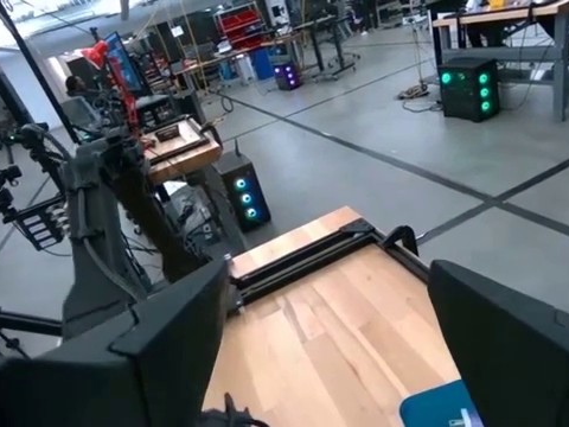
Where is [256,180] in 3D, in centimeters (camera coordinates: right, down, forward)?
(-19.2, -22.9, 270.8)

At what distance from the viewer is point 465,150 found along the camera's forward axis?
295.1 cm

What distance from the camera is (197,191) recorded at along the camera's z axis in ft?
9.562

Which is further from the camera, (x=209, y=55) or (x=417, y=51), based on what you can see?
(x=209, y=55)

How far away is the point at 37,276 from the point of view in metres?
3.125

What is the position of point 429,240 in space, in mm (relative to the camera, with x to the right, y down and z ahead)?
(817, 150, 2136)

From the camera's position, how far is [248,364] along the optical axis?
0.642 metres

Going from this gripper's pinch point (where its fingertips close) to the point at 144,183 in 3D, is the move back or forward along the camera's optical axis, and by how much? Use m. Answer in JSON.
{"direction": "forward", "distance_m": 0.460}

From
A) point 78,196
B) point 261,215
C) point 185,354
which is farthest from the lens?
point 261,215

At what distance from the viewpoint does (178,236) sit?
65.6 centimetres

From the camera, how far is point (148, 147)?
2.267 meters

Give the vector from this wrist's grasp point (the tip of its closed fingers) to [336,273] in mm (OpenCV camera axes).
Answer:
(90, 103, 668)

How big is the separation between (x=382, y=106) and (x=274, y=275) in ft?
13.433

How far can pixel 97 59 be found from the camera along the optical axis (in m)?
2.075

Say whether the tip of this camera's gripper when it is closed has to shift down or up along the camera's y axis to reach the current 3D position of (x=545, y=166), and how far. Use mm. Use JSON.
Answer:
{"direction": "up", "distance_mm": 321}

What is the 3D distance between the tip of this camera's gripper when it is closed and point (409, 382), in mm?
491

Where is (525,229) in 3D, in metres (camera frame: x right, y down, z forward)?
(1.266, 0.084, 1.966)

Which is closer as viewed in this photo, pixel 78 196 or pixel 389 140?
pixel 78 196

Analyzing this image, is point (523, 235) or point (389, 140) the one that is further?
point (389, 140)

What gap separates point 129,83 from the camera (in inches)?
116.50

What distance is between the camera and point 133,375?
59 mm

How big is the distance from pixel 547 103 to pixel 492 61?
2.037 ft

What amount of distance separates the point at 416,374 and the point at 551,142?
2.820m

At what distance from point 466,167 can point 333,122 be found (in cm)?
206.0

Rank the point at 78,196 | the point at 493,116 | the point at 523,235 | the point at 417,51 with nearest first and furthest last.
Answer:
the point at 78,196, the point at 523,235, the point at 493,116, the point at 417,51

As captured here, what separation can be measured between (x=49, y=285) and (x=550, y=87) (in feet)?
14.806

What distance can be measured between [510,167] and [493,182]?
0.222 meters
